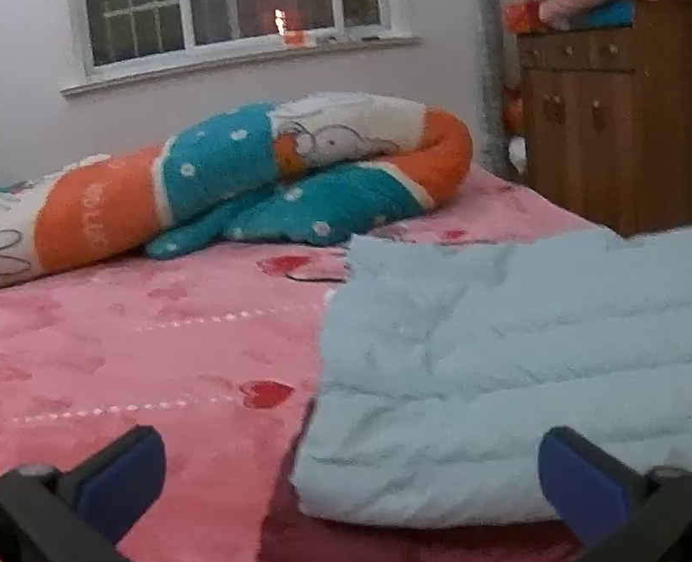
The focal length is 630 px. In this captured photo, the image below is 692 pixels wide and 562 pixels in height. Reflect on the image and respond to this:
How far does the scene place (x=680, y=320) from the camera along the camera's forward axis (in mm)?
293

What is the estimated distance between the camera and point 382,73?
240.6 cm

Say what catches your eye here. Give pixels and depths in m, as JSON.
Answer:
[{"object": "dark red garment", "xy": [443, 558], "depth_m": 0.283}, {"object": "folded light blue padded jacket", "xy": [656, 362], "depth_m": 0.275}]

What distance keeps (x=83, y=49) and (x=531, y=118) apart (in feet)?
5.79

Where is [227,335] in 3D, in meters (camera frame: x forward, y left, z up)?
(0.686, 0.130, -0.059)

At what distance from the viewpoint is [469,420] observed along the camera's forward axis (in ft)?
0.98

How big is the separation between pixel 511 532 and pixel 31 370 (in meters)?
0.59

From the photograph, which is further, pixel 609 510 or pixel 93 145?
pixel 93 145

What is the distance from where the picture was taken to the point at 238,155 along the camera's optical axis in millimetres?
998

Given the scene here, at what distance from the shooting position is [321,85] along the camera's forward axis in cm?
240.2

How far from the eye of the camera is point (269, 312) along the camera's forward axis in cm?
72.4

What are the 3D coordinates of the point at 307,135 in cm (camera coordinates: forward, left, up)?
(100.2, 6.2, 23.4)

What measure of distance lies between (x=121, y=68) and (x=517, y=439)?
2470 mm

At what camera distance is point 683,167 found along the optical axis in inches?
61.56

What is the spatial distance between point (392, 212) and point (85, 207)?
0.50 metres

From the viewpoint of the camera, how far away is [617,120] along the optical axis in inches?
64.18

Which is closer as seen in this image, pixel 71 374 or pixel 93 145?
pixel 71 374

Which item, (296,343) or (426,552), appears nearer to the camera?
(426,552)
